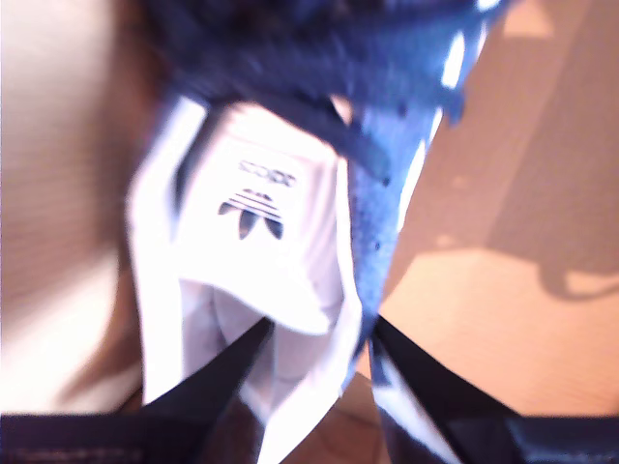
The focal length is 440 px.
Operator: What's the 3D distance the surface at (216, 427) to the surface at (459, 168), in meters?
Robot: Straight line: 0.132 meters.
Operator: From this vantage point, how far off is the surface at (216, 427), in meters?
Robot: Roughly 0.077 meters.
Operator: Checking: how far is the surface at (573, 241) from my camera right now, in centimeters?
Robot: The camera is 16.9 centimeters from the surface at (573, 241).
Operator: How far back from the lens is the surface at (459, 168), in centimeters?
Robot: Its depth is about 17.0 centimeters.
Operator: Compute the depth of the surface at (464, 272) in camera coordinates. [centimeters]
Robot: The surface at (464, 272) sits about 18.4 centimeters away.
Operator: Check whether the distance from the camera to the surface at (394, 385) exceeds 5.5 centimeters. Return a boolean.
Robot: true
